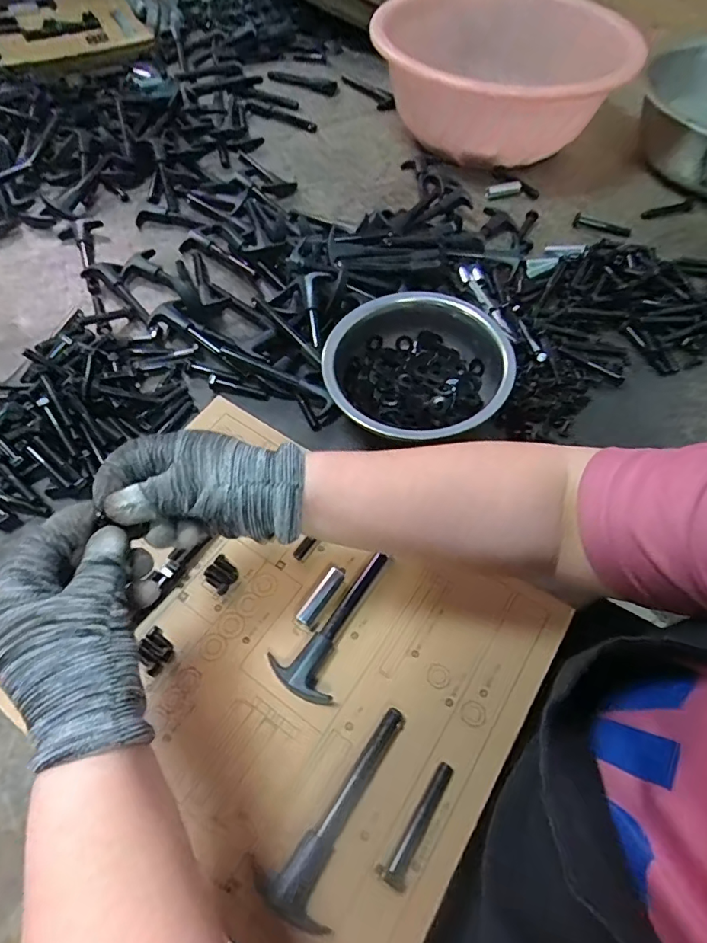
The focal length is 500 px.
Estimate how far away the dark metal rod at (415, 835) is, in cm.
32.2
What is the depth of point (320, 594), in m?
0.387
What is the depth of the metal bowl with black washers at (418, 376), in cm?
48.8
